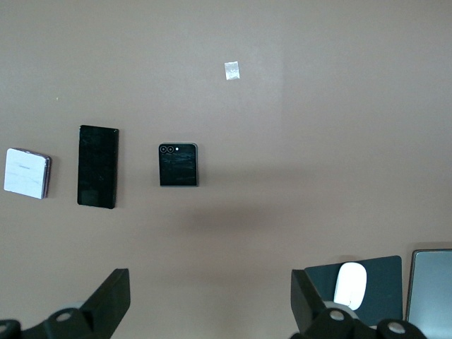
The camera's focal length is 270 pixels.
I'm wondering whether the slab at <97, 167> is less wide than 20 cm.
yep
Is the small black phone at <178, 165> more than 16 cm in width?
nope
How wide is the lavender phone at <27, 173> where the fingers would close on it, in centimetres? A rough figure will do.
8
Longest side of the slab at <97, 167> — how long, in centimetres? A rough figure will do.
16
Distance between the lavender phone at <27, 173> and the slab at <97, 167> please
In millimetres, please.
136
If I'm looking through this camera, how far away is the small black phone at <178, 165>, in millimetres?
522
